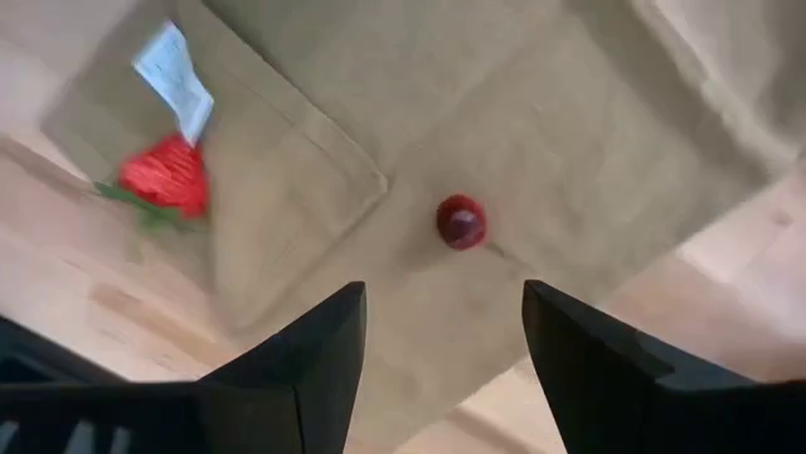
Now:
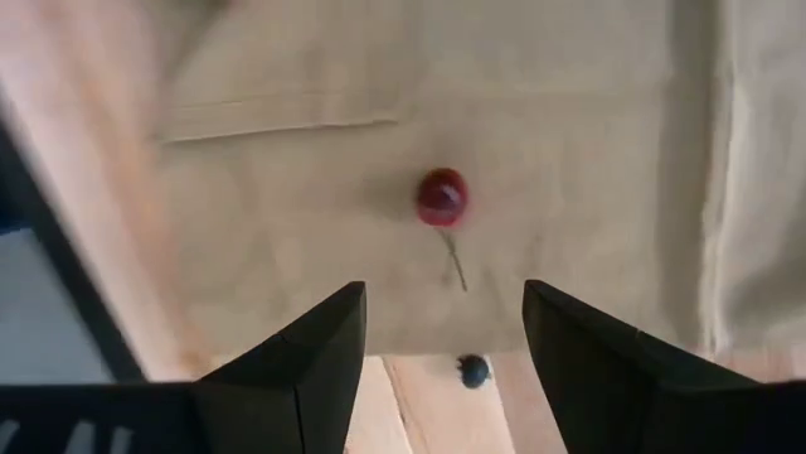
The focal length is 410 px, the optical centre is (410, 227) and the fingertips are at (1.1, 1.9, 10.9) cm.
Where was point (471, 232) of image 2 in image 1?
[506, 229]
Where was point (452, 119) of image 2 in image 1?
[428, 154]
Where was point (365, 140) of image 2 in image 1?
[374, 223]
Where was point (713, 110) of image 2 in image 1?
out of view
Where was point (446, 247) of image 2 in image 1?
[496, 254]
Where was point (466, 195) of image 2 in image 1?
[479, 206]
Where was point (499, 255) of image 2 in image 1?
[541, 228]
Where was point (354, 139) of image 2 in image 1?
[365, 228]
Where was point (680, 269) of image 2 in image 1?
[698, 126]
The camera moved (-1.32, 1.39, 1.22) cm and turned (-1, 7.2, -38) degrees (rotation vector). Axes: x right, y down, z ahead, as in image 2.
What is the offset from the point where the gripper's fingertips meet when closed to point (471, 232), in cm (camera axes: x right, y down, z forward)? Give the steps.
Match in image 1: (506, 229)
Lens distortion: small
With the camera's turn undone = (506, 229) rotated by (1, -7.2, 38) degrees = (438, 264)
Parallax in x = 438 - 471 = -33 px
Pixels from centre = 438 - 410 = 28 px
Depth = (focal length × move right - pixels from centre × move ahead) / parallax = (410 × (-1.32) - 28 × 1.22) / (-33) = (-541.2 - 34.16) / (-33) = -575.36 / (-33) = 17.4 cm
Right of the camera = (x - centre x) × depth / focal length = (471 - 410) × 17.4 / 410 = 2.6 cm
Down from the camera = (y - centre y) × depth / focal length = (232 - 227) × 17.4 / 410 = 0.2 cm
Offset = (right, down, depth) - fingertips = (2.6, 0.2, 17.4) - (1.1, 1.9, 10.9) = (1.5, -1.7, 6.5) cm
If I closed now, would that point be between the fingertips? no
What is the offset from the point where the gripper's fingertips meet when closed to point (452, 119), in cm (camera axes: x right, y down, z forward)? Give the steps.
Match in image 1: (428, 154)
Lens distortion: small
With the camera's turn undone = (428, 154) rotated by (1, -7.2, 38) degrees = (424, 158)
Parallax in y = 158 - 119 = 39 px
Pixels from centre = 158 - 227 = -69 px
Depth = (focal length × move down - pixels from centre × move ahead) / parallax = (410 × 1.39 - (-69) × 1.22) / 39 = (569.9 - (-84.18)) / 39 = 654.08 / 39 = 16.8 cm
Right of the camera = (x - centre x) × depth / focal length = (452 - 410) × 16.8 / 410 = 1.7 cm
Down from the camera = (y - centre y) × depth / focal length = (119 - 227) × 16.8 / 410 = -4.4 cm
Offset = (right, down, depth) - fingertips = (1.7, -4.4, 16.8) - (1.1, 1.9, 10.9) = (0.6, -6.3, 5.9) cm
If I closed now, would that point be between the fingertips? no
